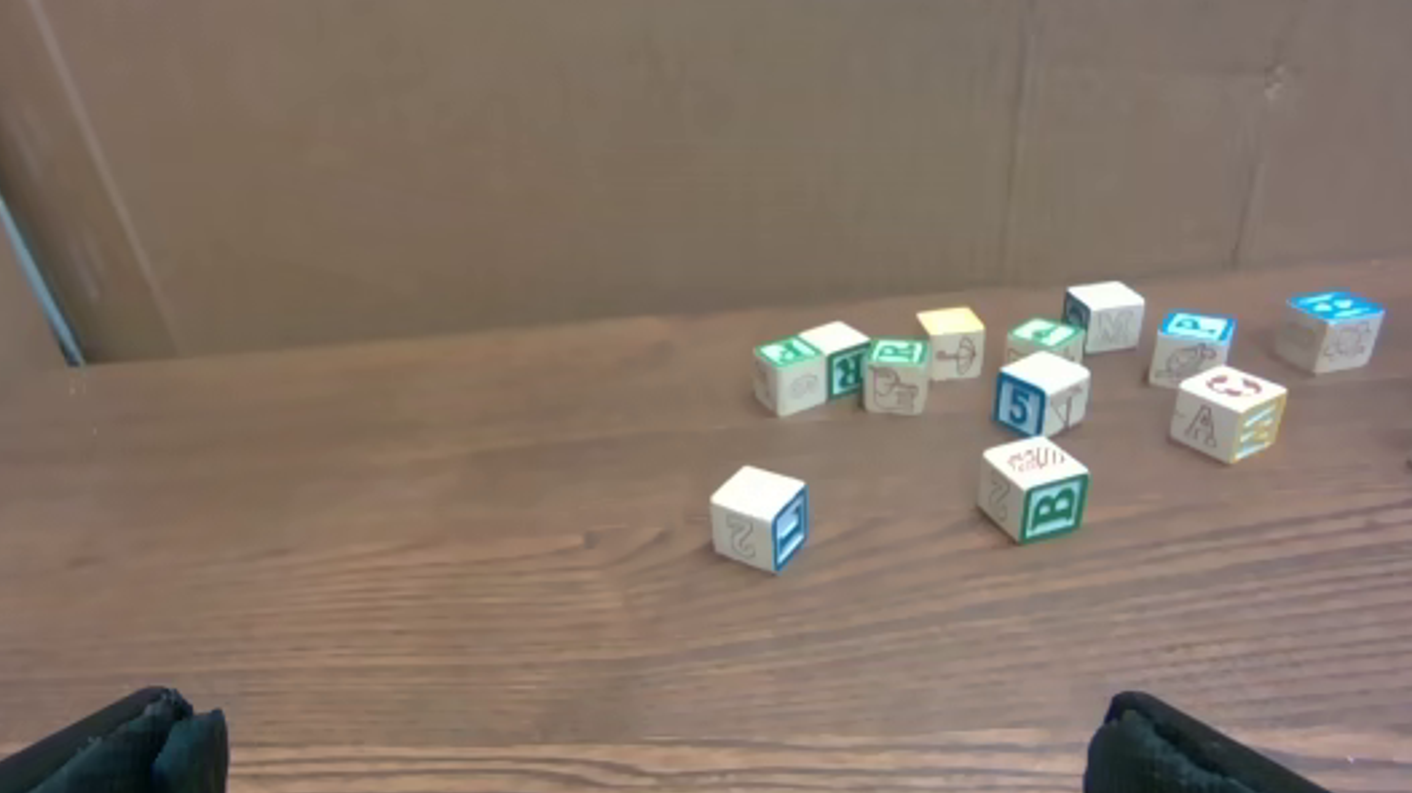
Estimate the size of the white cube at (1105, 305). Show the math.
True size ≈ 3.9 cm
Edges: (1105, 282), (1105, 349)
Size in pixels = 349 - 282 = 67 px
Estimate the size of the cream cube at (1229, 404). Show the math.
True size ≈ 4.0 cm
Edges: (1211, 457), (1241, 374)
Size in pixels = sqrt((1241 - 1211)^2 + (457 - 374)^2) = 88 px
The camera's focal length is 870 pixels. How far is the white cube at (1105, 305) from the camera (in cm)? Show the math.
Depth = focal length * true size / size in pixels = 870 * 3.9 / 67 = 50.6 cm
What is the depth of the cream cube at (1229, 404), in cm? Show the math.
Depth = focal length * true size / size in pixels = 870 * 4.0 / 88 = 39.5 cm
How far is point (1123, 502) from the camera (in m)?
0.380
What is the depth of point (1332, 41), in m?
0.505
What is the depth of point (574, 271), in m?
0.646
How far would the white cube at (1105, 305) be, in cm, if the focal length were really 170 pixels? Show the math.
Depth = focal length * true size / size in pixels = 170 * 3.9 / 67 = 9.9 cm
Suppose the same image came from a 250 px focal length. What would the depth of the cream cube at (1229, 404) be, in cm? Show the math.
Depth = focal length * true size / size in pixels = 250 * 4.0 / 88 = 11.4 cm
